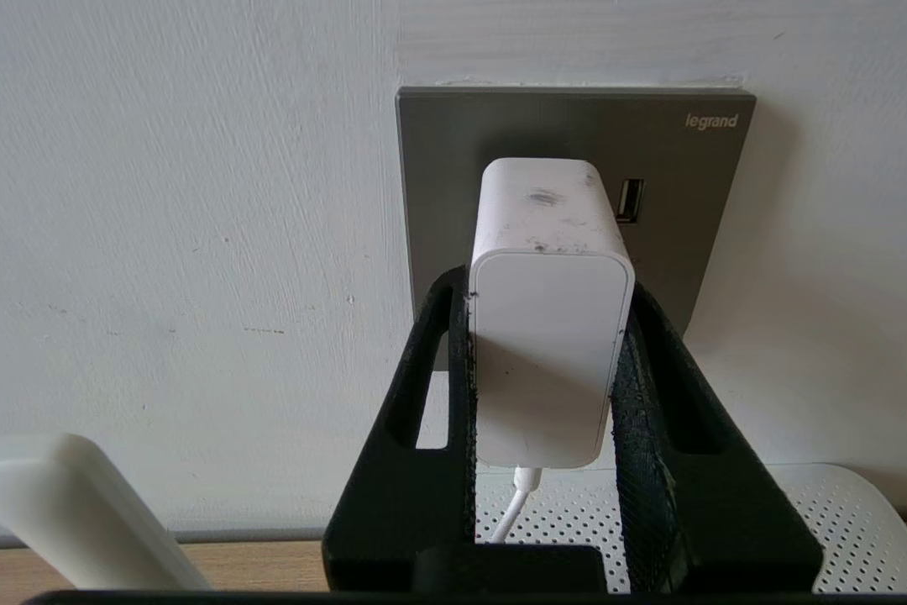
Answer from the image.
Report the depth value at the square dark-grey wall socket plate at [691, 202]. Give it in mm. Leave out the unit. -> 144
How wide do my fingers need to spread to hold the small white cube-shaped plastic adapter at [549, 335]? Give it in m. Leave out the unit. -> 0.029
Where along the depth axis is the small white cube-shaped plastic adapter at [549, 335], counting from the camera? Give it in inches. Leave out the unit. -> 4.1
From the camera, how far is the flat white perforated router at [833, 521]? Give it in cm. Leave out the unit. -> 20.1
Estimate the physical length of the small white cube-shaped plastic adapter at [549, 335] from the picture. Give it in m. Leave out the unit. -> 0.070
